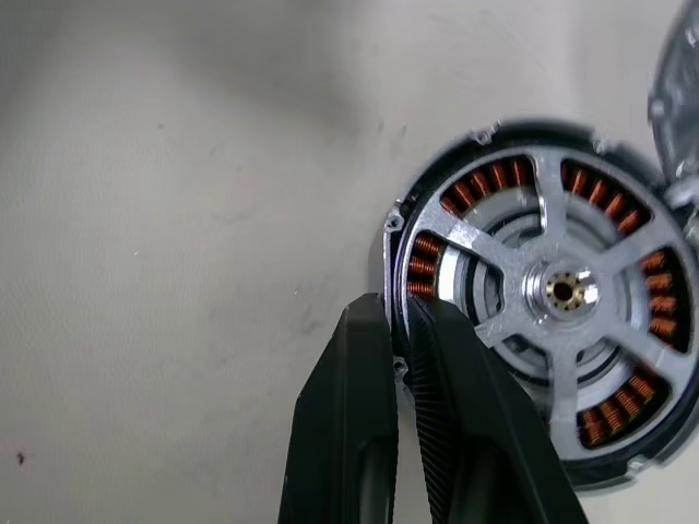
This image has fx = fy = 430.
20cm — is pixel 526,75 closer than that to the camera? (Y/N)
Y
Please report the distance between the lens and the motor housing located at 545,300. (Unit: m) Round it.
Relative to the camera, the motor housing located at 545,300 sits at a depth of 0.10m.
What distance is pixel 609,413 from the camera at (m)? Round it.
The distance from the camera to pixel 609,413 is 0.11m.
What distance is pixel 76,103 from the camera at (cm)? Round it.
In this image, the depth of pixel 76,103 is roughly 11cm.
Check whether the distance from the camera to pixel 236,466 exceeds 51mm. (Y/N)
Y
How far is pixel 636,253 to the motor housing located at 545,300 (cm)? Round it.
A straight line from pixel 636,253 to the motor housing located at 545,300 would be 3cm long.
